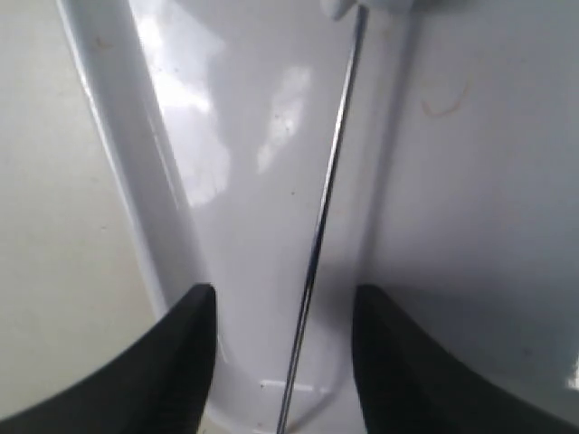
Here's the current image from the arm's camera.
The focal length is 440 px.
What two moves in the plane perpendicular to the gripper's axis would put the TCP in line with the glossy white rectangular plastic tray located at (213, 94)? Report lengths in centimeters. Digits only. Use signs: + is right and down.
[-2.1, -5.5]
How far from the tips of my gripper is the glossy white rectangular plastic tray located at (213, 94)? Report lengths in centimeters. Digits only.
6.6
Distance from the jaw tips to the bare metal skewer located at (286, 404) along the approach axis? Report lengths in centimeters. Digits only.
1.1
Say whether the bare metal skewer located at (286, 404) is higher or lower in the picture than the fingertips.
Lower
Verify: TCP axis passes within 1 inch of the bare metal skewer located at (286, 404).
Nope
